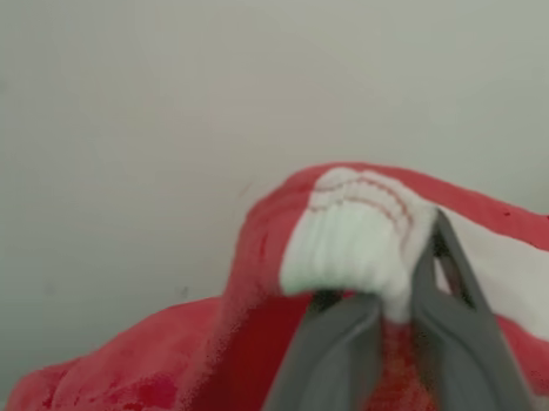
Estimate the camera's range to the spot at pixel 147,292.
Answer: 41.3 cm.
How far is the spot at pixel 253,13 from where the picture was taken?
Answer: 34.2 cm.
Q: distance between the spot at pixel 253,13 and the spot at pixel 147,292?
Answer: 20.0 cm.
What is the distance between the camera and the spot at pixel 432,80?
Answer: 44.1 cm.
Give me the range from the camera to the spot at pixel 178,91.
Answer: 34.5 cm.
